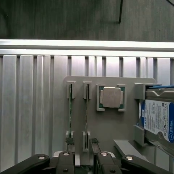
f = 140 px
How far is the CPU at column 111, row 97 located from the grey holder at column 111, row 125? Use mm.
=> 65 millimeters
What distance is the CPU at column 111, row 97 from the camera at? Use mm.
=> 312 millimeters
Pick the nearer of the glossy label at column 155, row 120 and the ram sticks at column 70, row 114.
=> the glossy label
depth from camera for point column 18, row 36
Use mm.
=> 1122 millimeters
